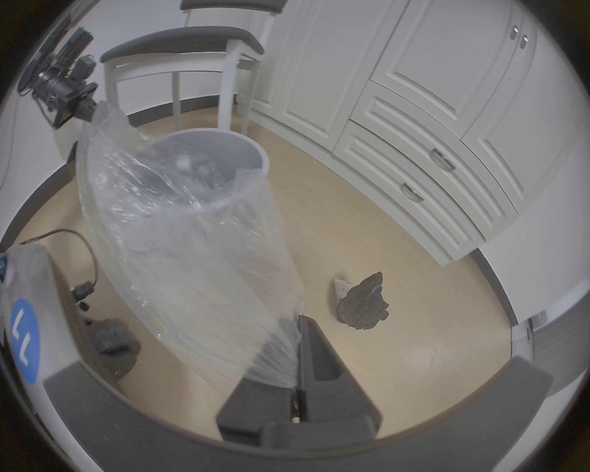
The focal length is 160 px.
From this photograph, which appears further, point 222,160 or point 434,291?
point 434,291

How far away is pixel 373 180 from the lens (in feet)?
2.144

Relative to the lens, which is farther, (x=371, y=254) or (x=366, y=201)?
(x=366, y=201)

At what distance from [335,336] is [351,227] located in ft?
1.226

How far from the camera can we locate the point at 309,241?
18.70 inches

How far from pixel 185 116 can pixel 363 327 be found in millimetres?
1347

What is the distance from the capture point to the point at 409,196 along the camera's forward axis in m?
0.581

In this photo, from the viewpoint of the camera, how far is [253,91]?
1.601ft

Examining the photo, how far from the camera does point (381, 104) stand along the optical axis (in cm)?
44.7

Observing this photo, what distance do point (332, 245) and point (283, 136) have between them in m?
0.712

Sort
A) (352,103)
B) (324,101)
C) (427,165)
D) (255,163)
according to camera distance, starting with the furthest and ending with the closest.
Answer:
(324,101)
(352,103)
(427,165)
(255,163)

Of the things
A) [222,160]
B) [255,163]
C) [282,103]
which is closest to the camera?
[255,163]

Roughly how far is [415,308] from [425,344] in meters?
0.130

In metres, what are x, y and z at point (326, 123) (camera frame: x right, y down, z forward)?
(0.144, -0.518, 0.633)

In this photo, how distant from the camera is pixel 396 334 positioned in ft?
1.230

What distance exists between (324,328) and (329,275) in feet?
0.465

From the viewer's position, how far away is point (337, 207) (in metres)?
0.613

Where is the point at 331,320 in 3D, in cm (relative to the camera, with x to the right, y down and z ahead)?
(8.9, 20.4, 35.9)

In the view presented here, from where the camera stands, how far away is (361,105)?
1.630 ft

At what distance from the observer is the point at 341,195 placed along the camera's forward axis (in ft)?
2.191

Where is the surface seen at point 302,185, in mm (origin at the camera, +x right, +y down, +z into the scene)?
(29, -207, 626)

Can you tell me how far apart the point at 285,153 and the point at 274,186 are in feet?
0.931

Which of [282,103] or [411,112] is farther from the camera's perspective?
[282,103]
